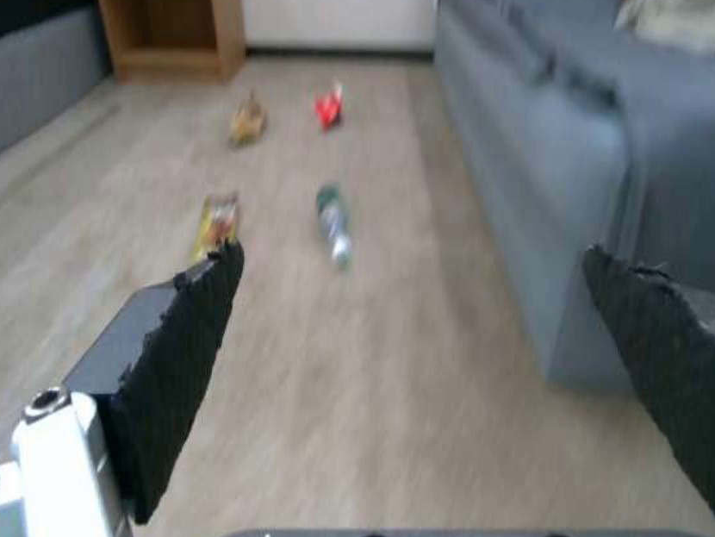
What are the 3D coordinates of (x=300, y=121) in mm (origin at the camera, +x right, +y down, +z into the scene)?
(-178, -349, 1330)

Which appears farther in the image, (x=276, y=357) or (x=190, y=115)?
(x=190, y=115)

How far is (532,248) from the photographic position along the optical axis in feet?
1.983

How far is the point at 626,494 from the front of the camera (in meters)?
0.475

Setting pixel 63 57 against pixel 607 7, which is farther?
pixel 63 57

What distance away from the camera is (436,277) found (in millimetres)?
770

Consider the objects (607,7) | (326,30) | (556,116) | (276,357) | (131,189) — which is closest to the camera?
(556,116)

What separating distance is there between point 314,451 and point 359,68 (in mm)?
1455

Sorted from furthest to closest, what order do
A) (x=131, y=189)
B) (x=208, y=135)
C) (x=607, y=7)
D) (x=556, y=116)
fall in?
1. (x=208, y=135)
2. (x=131, y=189)
3. (x=607, y=7)
4. (x=556, y=116)

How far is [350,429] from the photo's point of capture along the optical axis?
1.791ft

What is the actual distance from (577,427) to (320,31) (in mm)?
1631

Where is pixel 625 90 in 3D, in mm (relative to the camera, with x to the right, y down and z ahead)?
(277, -138, 412)

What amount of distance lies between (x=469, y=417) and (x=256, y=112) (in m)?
0.974

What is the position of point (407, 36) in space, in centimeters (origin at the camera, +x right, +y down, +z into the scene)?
(21.8, -75.6, 179.9)

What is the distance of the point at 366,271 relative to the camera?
785 millimetres

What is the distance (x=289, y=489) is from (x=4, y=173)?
103.4 cm

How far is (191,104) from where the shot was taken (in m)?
1.426

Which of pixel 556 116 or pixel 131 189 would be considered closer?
pixel 556 116

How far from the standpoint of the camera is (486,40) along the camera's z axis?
0.832 meters

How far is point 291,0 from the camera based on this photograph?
1752 millimetres

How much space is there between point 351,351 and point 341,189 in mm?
437

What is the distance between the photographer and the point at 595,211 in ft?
1.413

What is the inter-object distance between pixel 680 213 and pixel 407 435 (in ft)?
1.163
